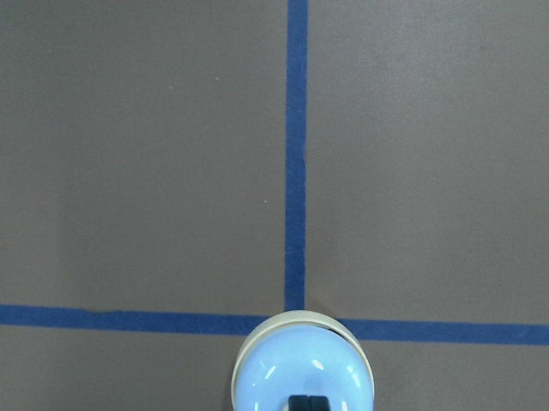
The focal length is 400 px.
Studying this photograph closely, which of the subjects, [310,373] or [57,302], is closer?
[310,373]

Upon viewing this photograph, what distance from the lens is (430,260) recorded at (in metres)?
0.191

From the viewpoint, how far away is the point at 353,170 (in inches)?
7.58

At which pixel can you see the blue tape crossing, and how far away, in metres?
[294,295], 0.192 metres

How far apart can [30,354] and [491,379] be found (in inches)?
8.84

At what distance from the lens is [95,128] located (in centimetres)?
19.6

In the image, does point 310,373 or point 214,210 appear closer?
point 310,373

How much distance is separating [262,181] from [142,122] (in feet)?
0.216

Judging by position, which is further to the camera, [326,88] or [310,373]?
[326,88]

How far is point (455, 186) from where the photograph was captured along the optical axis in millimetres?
191

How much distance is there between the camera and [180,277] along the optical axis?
19.3cm

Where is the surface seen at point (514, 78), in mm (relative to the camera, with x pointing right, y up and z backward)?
(116, 61, -191)

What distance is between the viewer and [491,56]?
0.192 metres

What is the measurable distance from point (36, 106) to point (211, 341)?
14.6 centimetres

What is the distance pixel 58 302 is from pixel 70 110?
96mm

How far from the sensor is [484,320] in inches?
7.46

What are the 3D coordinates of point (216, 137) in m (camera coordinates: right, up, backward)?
(-0.029, 0.033, -0.194)

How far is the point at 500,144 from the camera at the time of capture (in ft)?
0.627
